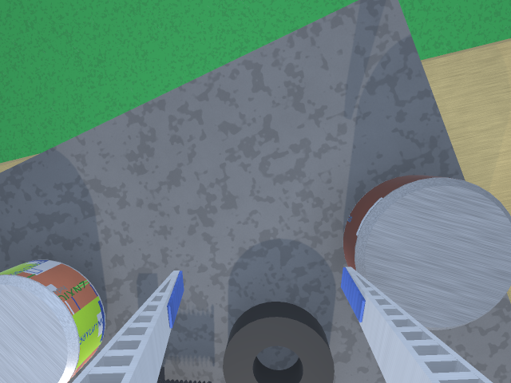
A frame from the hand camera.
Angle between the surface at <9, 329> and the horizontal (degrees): 0
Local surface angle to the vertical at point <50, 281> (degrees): 0
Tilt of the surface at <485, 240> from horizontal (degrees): 0
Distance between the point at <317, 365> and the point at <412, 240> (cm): 9.8
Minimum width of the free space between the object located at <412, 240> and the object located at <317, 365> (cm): 3.8
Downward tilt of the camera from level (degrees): 83
